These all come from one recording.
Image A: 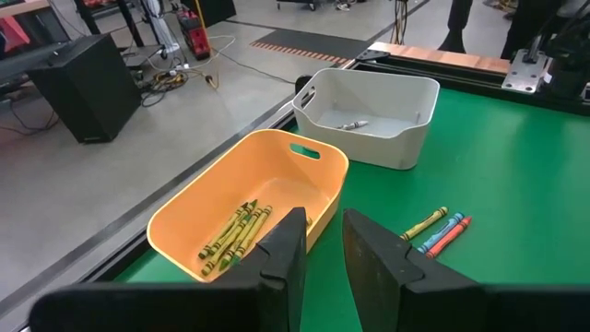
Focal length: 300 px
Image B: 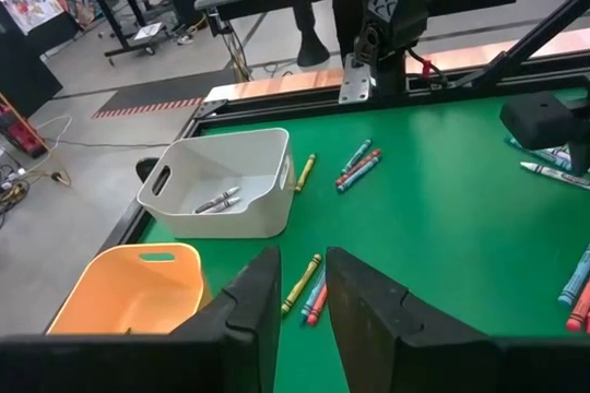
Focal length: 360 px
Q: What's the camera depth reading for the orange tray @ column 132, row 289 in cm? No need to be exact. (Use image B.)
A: 44 centimetres
